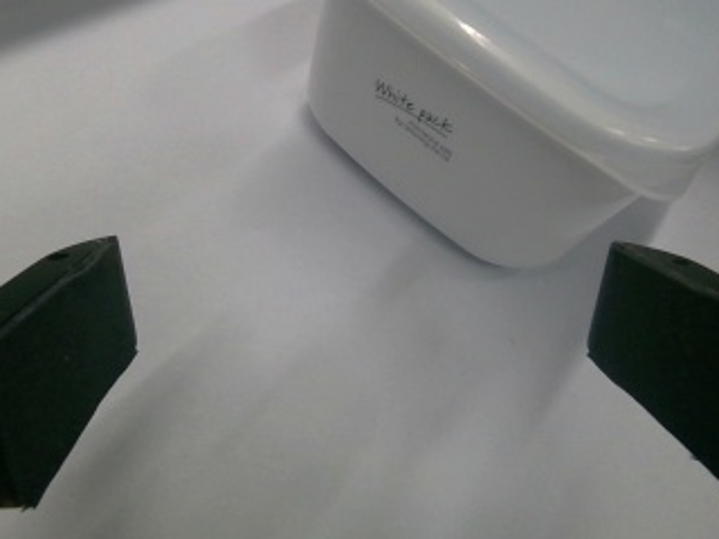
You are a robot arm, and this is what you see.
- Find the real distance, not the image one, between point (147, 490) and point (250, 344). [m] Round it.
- 0.04 metres.
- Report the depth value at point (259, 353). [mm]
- 128 millimetres.
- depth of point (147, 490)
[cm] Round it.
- 10 centimetres.
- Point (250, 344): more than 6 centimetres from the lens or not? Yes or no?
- Yes.
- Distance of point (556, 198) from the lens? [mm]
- 128 millimetres.
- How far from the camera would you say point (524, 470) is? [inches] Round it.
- 5 inches.
